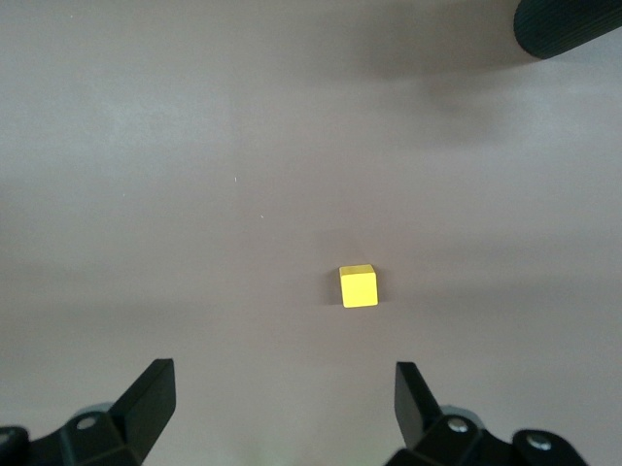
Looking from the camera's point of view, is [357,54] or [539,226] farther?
[539,226]

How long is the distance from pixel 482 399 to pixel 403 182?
0.387 m

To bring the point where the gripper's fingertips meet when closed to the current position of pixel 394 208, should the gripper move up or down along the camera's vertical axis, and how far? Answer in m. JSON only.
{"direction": "up", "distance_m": 0.099}

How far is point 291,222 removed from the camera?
575 millimetres

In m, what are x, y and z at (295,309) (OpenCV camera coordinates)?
(-0.028, 0.119, 0.600)

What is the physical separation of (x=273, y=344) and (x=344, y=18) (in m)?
0.500

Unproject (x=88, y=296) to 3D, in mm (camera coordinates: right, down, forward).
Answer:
(-363, 101, 604)

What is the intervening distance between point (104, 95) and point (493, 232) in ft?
2.016

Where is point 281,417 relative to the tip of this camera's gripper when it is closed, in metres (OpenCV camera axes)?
(-0.044, 0.252, 0.472)

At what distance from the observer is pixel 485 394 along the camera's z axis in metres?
0.618

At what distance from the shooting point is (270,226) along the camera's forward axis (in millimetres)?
577

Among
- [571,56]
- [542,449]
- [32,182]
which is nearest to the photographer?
[542,449]

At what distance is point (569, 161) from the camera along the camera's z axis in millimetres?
549

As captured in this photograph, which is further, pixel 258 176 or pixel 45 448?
pixel 258 176

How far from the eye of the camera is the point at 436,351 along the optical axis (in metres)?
0.607

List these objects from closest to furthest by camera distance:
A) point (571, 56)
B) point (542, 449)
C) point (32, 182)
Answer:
point (542, 449) → point (571, 56) → point (32, 182)

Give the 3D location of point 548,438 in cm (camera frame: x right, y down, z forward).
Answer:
(6.0, 5.2, 9.6)

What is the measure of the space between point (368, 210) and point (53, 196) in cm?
48.5

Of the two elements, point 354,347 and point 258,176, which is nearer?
point 258,176

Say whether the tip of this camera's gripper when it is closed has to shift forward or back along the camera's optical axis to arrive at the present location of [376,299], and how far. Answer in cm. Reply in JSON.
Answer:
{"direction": "forward", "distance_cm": 37.5}

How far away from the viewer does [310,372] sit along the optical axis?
61.9 centimetres

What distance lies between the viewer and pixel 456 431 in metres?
0.101

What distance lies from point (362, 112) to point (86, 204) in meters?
0.443

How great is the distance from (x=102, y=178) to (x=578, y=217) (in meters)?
0.725

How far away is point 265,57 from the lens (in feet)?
1.748

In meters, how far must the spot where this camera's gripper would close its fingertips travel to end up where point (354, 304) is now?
0.388

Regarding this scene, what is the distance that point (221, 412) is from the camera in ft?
2.087
